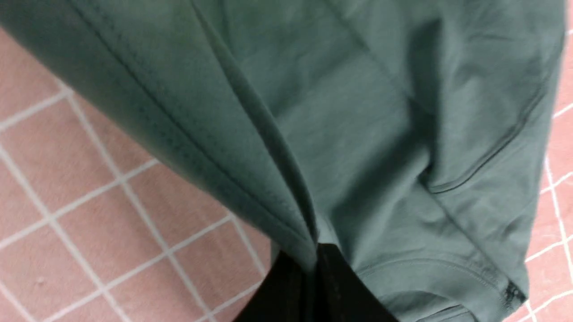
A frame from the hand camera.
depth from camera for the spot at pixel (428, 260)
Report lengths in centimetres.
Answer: about 27.3 cm
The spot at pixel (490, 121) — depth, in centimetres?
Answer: about 24.8 cm
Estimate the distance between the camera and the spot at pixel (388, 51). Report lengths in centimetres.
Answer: about 22.3 cm
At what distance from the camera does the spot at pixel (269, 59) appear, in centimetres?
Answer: about 20.7 cm
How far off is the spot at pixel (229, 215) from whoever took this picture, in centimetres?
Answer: about 22.5 cm
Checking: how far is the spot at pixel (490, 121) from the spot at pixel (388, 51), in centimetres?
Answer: about 8.0 cm
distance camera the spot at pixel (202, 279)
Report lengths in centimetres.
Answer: about 23.2 cm
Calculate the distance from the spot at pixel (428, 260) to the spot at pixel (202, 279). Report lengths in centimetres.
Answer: about 14.8 cm
